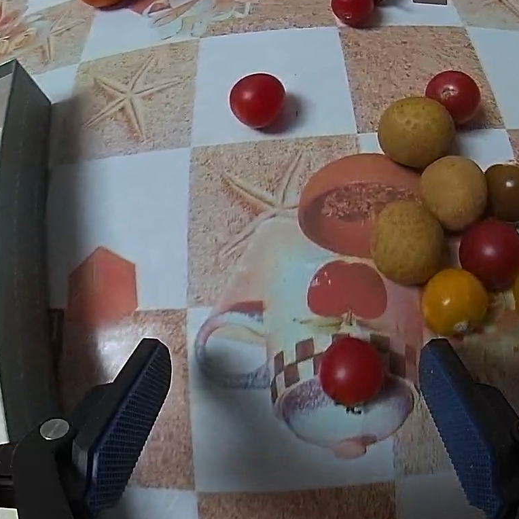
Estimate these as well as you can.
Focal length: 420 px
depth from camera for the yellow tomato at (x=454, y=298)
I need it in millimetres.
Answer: 118 millimetres
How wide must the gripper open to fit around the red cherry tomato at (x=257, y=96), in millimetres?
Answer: 20 millimetres
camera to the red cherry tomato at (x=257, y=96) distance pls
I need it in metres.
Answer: 0.148 metres
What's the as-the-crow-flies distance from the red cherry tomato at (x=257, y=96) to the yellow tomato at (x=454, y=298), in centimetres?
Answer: 9.8 centimetres
